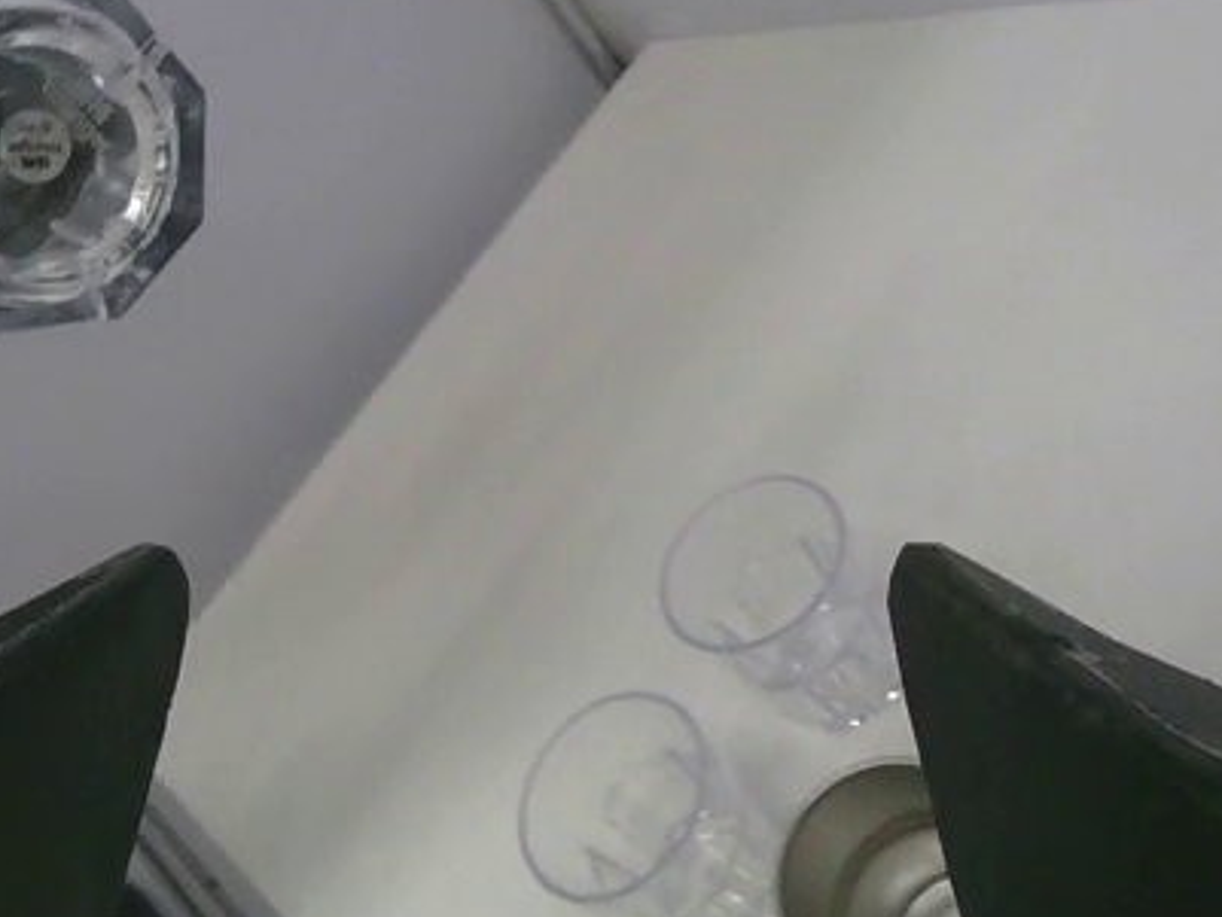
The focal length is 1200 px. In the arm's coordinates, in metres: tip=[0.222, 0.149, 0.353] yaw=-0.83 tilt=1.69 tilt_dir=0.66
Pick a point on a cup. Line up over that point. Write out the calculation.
Cup: pixel (766, 586)
Going straight down, the gripper lands: below the image
Gap right in the image ≈ -0.071 m
Gap up in the image ≈ 0.228 m
Image right, in the arm's axes = (cos(yaw), sin(yaw)) = (cos(-0.83), sin(-0.83)) = (0.675, -0.738)
Image up, in the arm's axes = (-sin(yaw), cos(yaw)) = (0.738, 0.675)
Move = gap right · image right + gap up · image up = -0.071 · (0.675, -0.738) + 0.228 · (0.738, 0.675) = (0.120, 0.206) m
New position = tip + move = (0.222, 0.149) + (0.120, 0.206) = (0.342, 0.355) m
Distance to move = √(0.120² + 0.206²) = 0.238 m
Lined up before the move (within 0.02 m)? 0.238 ≥ 0.02, so no
